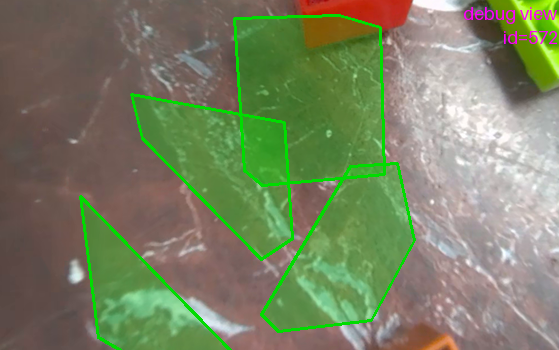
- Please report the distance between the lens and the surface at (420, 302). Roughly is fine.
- Around 99 mm.
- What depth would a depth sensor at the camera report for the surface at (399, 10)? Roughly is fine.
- About 101 mm from the camera.
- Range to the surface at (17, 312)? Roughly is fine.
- It's 112 mm away.
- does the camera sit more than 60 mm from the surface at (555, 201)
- Yes
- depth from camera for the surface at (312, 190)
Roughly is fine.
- I'd say 108 mm.
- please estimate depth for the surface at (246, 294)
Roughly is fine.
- The depth is 105 mm.
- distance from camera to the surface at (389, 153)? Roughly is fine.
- Looks like 107 mm.
